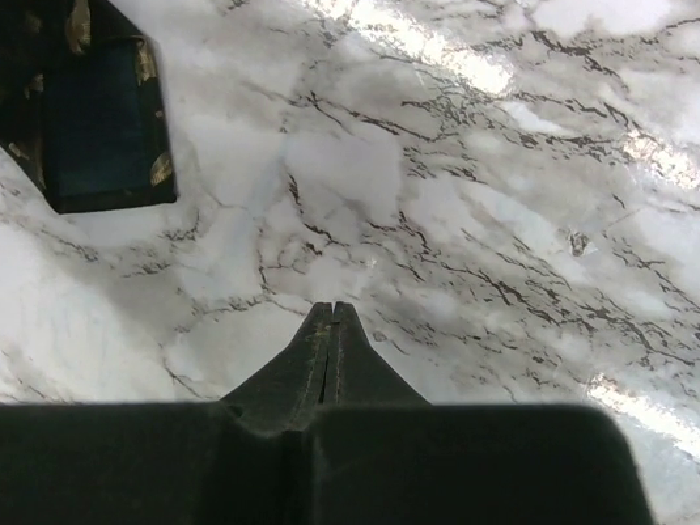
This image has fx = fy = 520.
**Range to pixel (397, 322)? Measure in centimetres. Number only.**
17.3

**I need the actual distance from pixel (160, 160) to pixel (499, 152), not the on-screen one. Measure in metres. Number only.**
0.119

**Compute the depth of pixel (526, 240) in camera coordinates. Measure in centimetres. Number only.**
15.3

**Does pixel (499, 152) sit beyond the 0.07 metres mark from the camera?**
Yes.

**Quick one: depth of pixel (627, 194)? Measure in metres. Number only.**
0.141

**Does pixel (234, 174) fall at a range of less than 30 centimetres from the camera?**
Yes.

